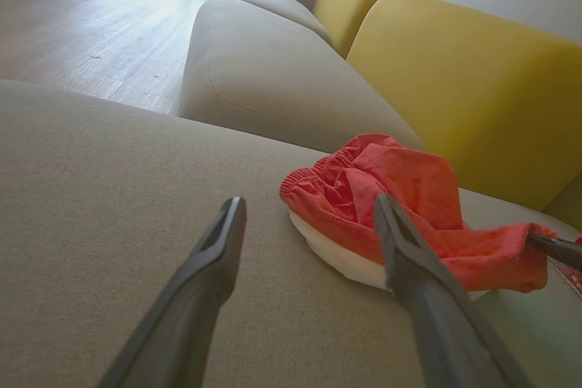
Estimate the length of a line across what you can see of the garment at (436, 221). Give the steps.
Actual size ≈ 22.5 cm
Edge pixels: (304, 168), (546, 266)
Apparent size = √((546 - 304)² + (266 - 168)²) = 261 px
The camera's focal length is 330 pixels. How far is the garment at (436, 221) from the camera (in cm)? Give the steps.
Distance = focal length × actual size / apparent size = 330 × 22.5 / 261 = 28.4 cm
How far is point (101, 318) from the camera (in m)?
0.172
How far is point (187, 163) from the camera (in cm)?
30.9
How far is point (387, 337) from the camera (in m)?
0.228
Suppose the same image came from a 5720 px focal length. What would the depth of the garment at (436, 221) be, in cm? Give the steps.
Distance = focal length × actual size / apparent size = 5720 × 22.5 / 261 = 493.1 cm
